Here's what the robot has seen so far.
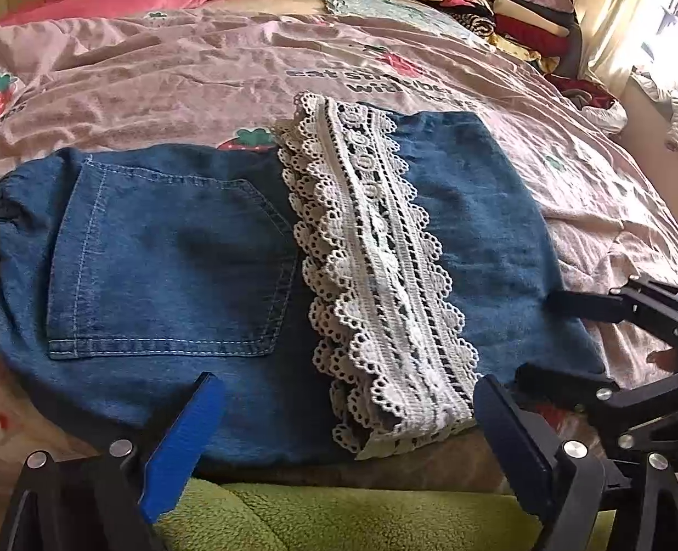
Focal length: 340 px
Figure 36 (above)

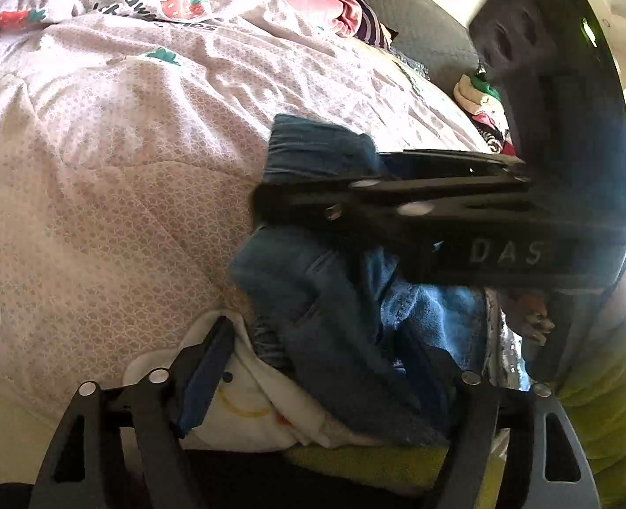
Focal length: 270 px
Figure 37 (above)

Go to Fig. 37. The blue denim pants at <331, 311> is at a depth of 85 mm.
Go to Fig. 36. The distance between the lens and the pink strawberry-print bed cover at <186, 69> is 284 mm.
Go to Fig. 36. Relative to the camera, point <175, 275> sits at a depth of 138 mm.
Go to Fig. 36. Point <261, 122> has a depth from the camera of 244 mm.
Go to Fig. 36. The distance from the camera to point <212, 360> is 124 mm.
